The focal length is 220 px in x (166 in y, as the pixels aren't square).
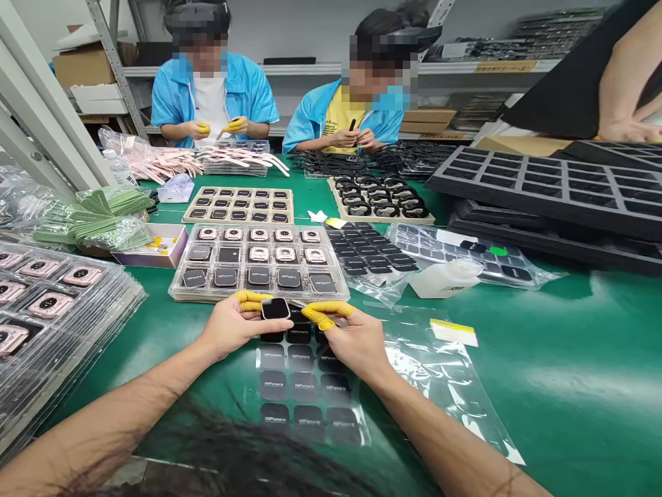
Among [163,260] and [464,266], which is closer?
[163,260]

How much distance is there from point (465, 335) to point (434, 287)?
10.4 cm

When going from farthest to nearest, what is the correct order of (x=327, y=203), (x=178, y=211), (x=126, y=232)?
(x=327, y=203) → (x=178, y=211) → (x=126, y=232)

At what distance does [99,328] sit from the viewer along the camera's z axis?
0.21 m

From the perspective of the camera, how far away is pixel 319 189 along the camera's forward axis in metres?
0.78

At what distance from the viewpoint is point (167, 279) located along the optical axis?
35.0 cm

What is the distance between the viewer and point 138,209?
372 mm

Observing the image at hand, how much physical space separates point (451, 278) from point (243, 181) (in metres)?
0.69

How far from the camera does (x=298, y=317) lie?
0.35 metres

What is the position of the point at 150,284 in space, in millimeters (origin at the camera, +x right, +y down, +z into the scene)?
(-340, 96, 338)

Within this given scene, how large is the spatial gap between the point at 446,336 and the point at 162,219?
67.2 cm

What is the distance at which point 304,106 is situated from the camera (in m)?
0.98

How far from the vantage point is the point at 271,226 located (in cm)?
50.1

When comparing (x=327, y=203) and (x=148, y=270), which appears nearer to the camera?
(x=148, y=270)

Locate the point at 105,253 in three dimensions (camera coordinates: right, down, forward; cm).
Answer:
(-48.0, 1.3, 34.0)

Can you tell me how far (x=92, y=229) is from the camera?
269 mm

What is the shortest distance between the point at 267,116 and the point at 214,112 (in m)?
0.23

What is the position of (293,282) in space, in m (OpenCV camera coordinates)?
(-0.062, 0.077, 0.389)

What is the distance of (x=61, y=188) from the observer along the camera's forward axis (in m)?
0.32

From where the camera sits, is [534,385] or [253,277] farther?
[534,385]

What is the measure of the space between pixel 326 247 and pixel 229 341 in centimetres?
29.9

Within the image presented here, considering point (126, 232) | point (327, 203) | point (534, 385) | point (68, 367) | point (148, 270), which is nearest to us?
point (68, 367)

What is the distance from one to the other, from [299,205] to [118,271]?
53.9 centimetres
